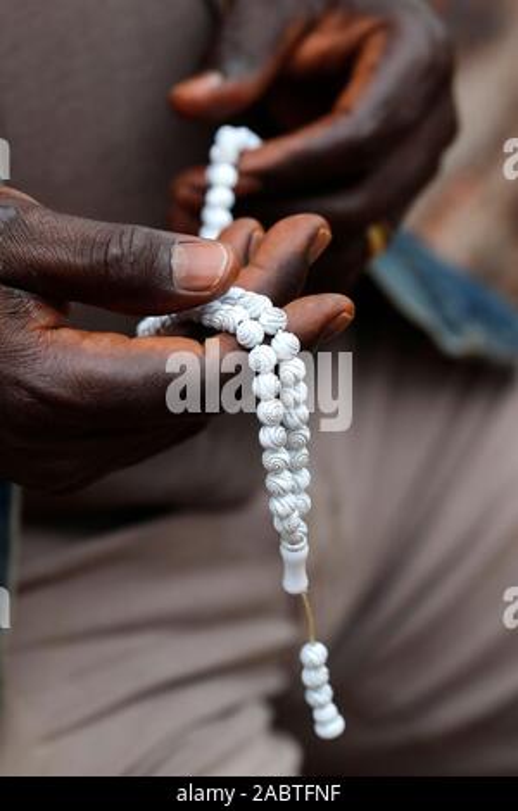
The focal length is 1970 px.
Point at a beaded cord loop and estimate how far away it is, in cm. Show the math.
Pixel: (273, 411)
Endpoints: (216, 137), (335, 737)
Size in pixels = √((335 - 216)² + (737 - 137)²) = 612 px
True size ≈ 18.5 cm
Depth = focal length × true size / size in pixels = 1970 × 18.5 / 612 = 59.6 cm
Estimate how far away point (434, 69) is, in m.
0.770
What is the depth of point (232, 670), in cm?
79.5
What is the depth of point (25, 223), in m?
0.588
